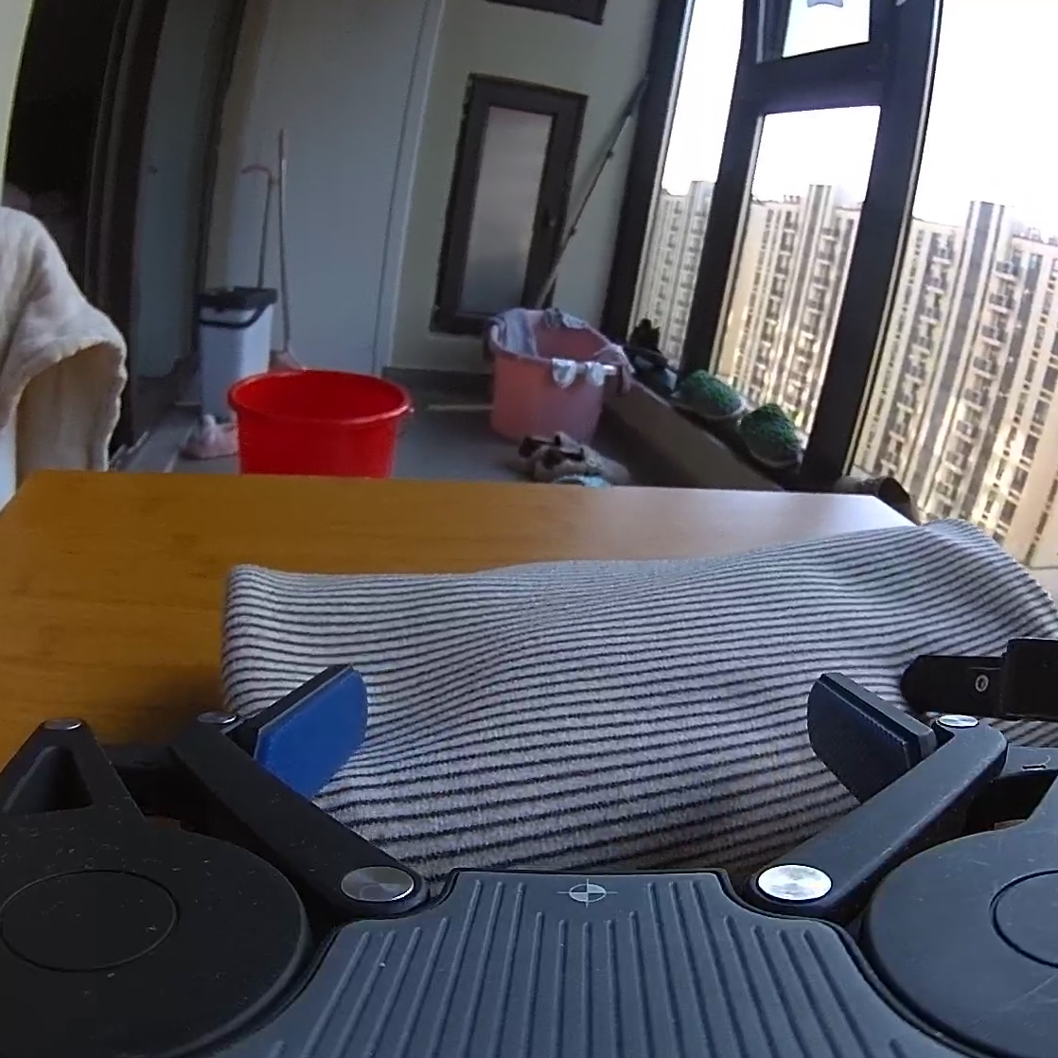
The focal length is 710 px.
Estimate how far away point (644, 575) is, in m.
0.218
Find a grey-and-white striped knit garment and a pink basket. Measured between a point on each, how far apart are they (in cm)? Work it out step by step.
Grey-and-white striped knit garment: pixel (558, 713), depth ≈ 15.4 cm
Pink basket: pixel (526, 396), depth ≈ 202.9 cm
Gap across the image ≈ 39.5 cm
Depth gap = 202.9 − 15.4 = 187.5 cm
Distance = √(gap across the image² + depth gap²) = √(39.5² + 187.5²) = 191.6 cm
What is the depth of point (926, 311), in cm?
123.8
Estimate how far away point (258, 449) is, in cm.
110.5
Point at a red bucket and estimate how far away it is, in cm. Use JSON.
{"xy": [306, 423], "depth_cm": 106.8}
